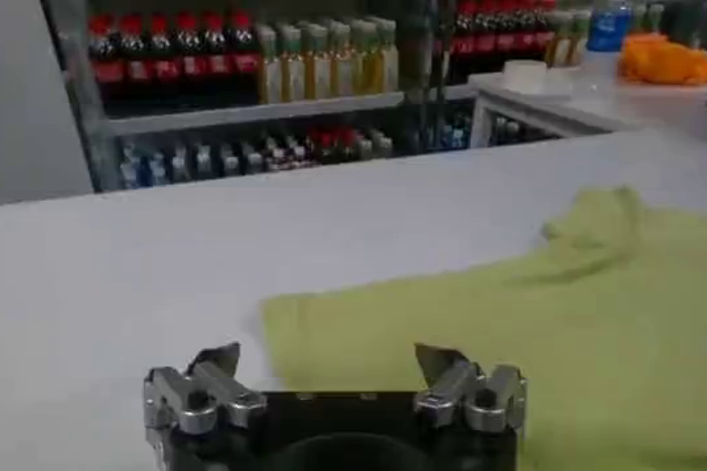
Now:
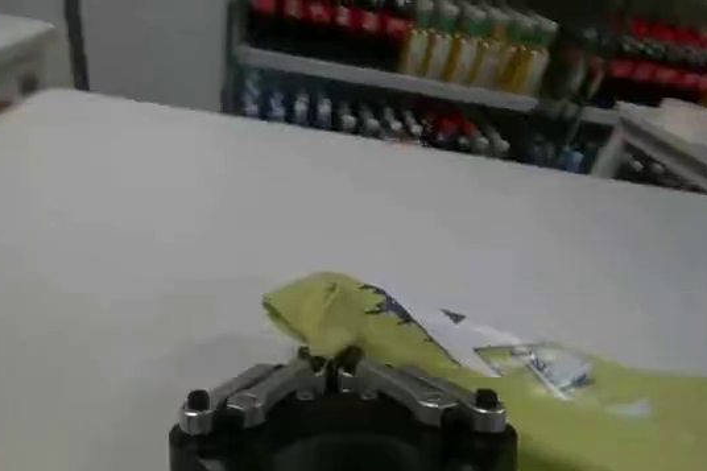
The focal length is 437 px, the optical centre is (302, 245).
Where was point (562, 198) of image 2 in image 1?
[397, 186]
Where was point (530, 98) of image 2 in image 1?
[396, 92]
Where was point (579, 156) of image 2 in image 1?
[459, 132]
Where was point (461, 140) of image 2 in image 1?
[346, 150]
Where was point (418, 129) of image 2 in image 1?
[301, 151]
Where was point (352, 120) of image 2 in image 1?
[235, 160]
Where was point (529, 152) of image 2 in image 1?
[411, 142]
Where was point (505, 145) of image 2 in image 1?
[389, 142]
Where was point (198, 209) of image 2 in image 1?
out of view
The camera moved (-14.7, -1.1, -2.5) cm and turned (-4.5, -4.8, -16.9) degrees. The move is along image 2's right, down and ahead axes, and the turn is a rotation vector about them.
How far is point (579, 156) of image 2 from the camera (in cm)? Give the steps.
Same point in image 1: (459, 132)
Lens distortion: small
With the camera's turn undone = (459, 132) rotated by (4.5, 4.8, 16.9) degrees = (538, 150)
Parallax in x = 538 - 579 = -41 px
Pixels from centre = 538 - 302 = 236 px
Depth = (focal length × move right - pixels from centre × move ahead) / parallax = (437 × (-14.7) - 236 × (-2.5)) / (-41) = (-6423.9 - (-590)) / (-41) = -5833.9 / (-41) = 142.3 cm
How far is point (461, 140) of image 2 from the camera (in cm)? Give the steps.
Same point in image 1: (346, 150)
Lens distortion: small
With the camera's turn undone = (346, 150) rotated by (4.5, 4.8, 16.9) degrees = (416, 135)
Parallax in x = 416 - 461 = -45 px
Pixels from centre = 416 - 302 = 114 px
Depth = (focal length × move right - pixels from centre × move ahead) / parallax = (437 × (-14.7) - 114 × (-2.5)) / (-45) = (-6423.9 - (-285)) / (-45) = -6138.9 / (-45) = 136.4 cm
